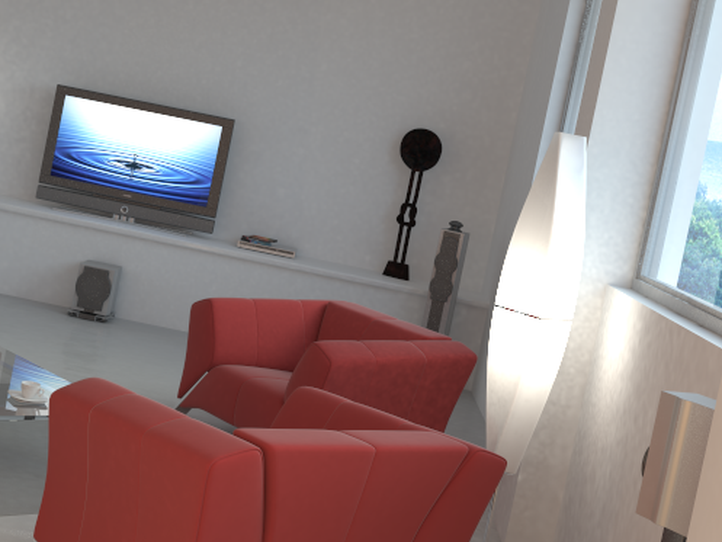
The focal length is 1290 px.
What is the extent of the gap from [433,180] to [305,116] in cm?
109

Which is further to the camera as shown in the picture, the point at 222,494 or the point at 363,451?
the point at 363,451

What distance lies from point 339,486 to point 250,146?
630 centimetres

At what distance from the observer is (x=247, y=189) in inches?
386

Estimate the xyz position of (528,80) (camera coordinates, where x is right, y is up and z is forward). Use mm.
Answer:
(1233, 1409, 9521)

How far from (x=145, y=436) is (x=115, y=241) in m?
5.77

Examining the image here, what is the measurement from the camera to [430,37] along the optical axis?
31.8ft

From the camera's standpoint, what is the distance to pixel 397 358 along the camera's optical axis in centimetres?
591

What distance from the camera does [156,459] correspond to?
358cm

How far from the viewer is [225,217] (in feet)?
32.2

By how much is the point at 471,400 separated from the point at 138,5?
386 cm

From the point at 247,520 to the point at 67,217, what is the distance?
5997 millimetres

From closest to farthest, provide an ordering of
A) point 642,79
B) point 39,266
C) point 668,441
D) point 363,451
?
point 668,441
point 363,451
point 642,79
point 39,266

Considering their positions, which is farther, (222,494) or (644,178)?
(644,178)

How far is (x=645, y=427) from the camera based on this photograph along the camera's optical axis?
14.8ft

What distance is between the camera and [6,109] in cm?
973

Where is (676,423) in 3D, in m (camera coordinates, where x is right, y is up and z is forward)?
(0.79, -0.38, 3.31)

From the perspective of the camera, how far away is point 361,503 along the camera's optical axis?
150 inches

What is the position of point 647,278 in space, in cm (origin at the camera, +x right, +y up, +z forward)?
(117, -3, 537)

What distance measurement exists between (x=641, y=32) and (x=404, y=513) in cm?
254

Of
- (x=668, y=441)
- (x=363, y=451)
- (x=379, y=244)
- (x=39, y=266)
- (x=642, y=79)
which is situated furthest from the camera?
(x=379, y=244)

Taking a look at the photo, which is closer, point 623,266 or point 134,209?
point 623,266

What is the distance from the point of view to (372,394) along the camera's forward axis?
5888 millimetres
